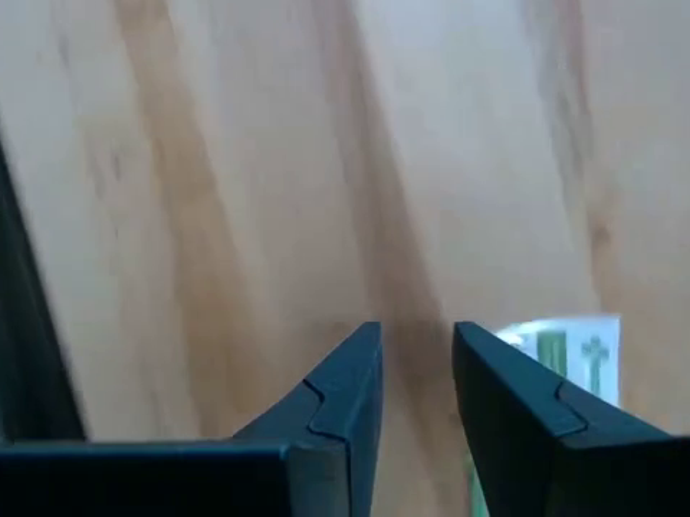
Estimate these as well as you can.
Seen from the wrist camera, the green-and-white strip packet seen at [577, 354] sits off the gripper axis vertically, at 0.5 centimetres down.
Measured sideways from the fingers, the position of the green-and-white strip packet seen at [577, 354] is 3.8 centimetres right.
